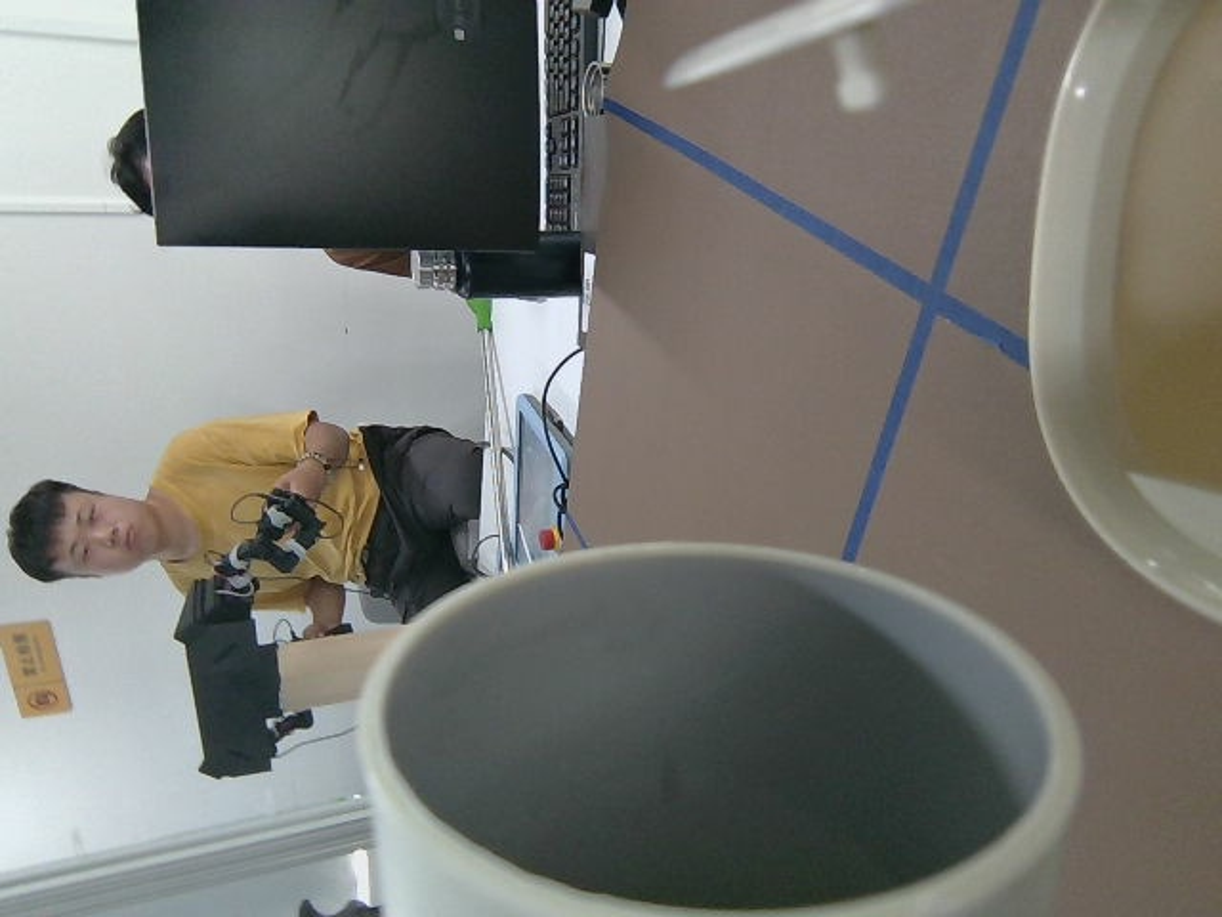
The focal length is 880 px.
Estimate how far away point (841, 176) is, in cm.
45.2
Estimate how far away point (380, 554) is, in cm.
209.0
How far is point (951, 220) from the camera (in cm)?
38.4
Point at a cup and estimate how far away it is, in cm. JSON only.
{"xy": [642, 730], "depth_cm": 14.7}
